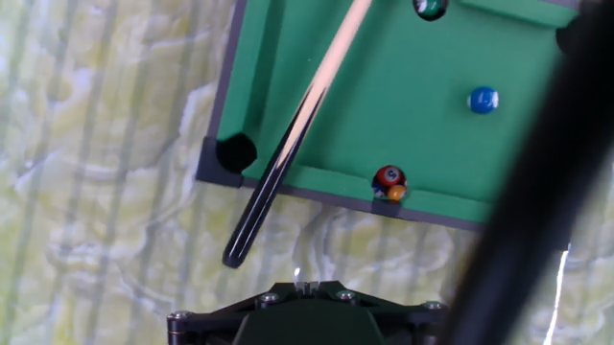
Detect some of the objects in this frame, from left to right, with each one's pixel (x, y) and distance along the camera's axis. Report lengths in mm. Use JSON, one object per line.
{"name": "wooden cue stick", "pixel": [261, 199], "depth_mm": 366}
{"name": "blue billiard ball", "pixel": [379, 191], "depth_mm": 431}
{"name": "red billiard ball", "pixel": [391, 175], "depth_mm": 431}
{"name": "orange billiard ball", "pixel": [397, 193], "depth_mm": 431}
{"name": "green mini pool table", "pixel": [451, 101], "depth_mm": 413}
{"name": "blue billiard ball", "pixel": [483, 100], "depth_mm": 391}

